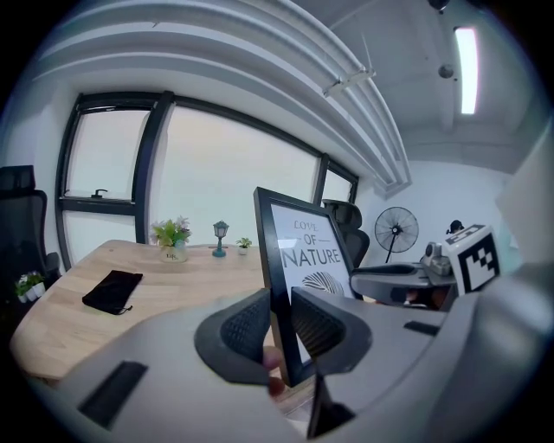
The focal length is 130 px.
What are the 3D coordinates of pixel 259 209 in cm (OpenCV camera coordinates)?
(-2.1, -1.3, 13.3)

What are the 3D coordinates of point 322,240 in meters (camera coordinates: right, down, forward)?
(0.054, 0.024, 0.159)

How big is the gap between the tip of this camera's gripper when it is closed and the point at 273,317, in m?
0.035

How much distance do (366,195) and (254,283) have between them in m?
2.082

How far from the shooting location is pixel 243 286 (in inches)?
17.27

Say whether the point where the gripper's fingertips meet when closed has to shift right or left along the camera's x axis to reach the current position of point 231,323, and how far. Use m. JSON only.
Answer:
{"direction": "left", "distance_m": 0.035}

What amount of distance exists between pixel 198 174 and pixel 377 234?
265.9 centimetres

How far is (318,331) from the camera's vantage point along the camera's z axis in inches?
2.71

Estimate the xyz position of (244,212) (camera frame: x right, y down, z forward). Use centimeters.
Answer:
(-32.0, -9.1, 115.7)

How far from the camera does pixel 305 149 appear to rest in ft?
4.276

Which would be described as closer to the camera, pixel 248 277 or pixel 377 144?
pixel 248 277

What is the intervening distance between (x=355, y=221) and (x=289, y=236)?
74.5cm

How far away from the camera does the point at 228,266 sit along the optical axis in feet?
1.857

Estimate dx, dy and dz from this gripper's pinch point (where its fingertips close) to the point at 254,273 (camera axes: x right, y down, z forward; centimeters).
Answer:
(-12.1, 17.4, 43.5)

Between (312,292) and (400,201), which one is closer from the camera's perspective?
(312,292)

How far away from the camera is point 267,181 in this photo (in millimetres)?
1213

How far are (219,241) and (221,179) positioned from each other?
23.72 inches

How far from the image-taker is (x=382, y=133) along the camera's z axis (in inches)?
38.71

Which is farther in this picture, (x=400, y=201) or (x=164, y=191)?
(x=400, y=201)

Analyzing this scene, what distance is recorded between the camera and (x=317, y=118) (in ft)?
3.147

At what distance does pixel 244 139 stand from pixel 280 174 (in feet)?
1.567

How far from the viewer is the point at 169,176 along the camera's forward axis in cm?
78.0

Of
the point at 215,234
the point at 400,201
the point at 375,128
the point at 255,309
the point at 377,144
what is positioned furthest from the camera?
the point at 400,201

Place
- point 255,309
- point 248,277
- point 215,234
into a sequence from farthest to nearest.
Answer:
point 215,234 > point 248,277 > point 255,309

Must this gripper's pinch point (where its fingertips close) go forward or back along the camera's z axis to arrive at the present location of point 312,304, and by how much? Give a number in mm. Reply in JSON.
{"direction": "back", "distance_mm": 32}

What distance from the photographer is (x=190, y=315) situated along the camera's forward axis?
0.173ft

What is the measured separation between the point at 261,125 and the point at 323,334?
133.1cm
